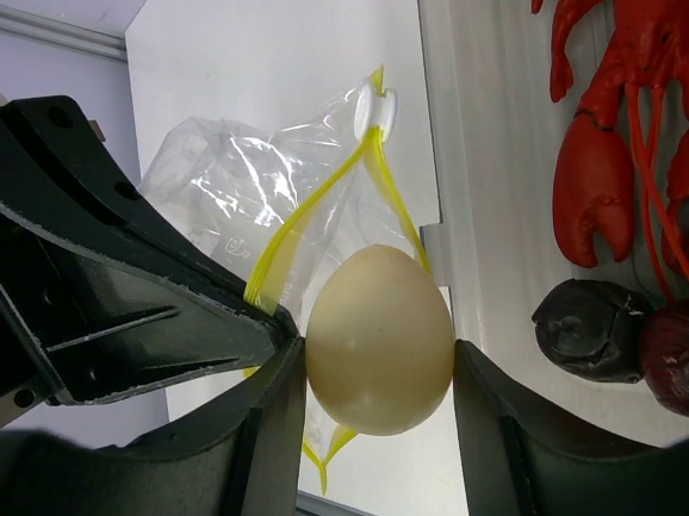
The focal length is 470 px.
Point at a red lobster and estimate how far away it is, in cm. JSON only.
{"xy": [665, 41], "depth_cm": 21.2}
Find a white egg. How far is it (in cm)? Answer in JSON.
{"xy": [379, 328], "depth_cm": 12.7}
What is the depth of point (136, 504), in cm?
4.9
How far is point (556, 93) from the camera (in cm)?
27.0
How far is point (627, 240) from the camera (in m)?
0.252
